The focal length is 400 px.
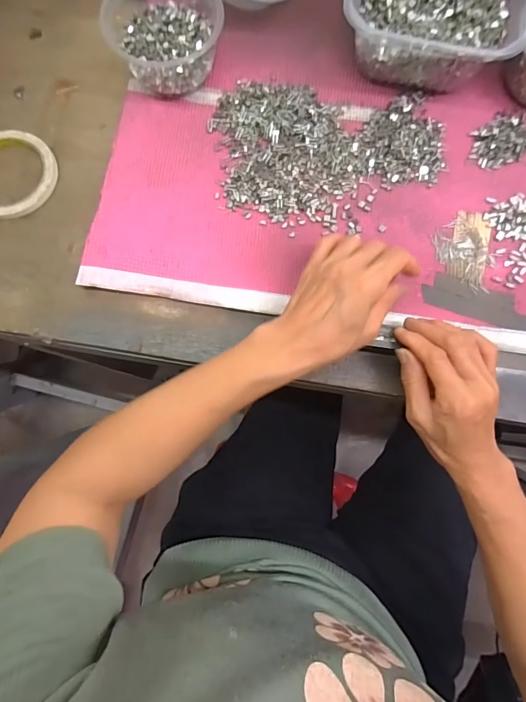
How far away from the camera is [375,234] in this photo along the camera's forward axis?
1.321 ft

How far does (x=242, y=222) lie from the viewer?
40.7cm

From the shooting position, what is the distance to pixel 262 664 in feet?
0.834

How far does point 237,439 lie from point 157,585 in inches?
8.13

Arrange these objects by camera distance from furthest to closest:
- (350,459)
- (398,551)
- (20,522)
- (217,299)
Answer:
(350,459) → (398,551) → (217,299) → (20,522)

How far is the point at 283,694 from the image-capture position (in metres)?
0.244

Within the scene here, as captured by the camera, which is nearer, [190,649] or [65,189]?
[190,649]

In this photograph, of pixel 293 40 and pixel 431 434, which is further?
pixel 293 40

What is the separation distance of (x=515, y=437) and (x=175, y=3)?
111.6cm

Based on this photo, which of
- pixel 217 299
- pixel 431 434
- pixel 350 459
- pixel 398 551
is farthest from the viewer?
pixel 350 459

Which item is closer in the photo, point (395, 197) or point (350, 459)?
point (395, 197)

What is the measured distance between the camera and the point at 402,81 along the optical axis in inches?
16.27

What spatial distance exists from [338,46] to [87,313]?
391mm

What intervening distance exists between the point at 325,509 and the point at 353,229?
1.284 feet

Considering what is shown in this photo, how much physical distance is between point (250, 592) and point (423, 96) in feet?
1.693

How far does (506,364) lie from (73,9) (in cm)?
62.4

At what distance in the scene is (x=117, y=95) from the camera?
1.437 feet

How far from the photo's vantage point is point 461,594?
1.589 feet

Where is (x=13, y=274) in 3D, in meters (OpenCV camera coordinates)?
(-0.254, -0.078, 0.412)

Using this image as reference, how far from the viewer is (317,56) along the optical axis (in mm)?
430

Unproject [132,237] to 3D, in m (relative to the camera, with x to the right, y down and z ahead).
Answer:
(-0.132, -0.116, 0.405)

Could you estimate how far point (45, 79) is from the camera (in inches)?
17.71

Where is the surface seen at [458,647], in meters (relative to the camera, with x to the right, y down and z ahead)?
(0.224, 0.337, 0.473)
